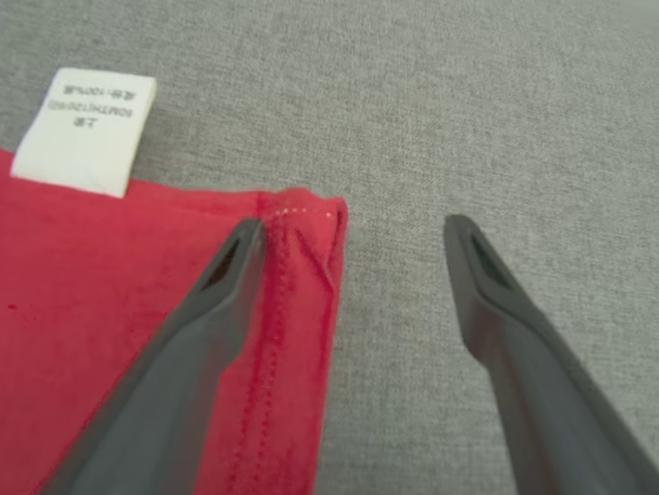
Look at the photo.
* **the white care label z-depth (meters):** 0.11
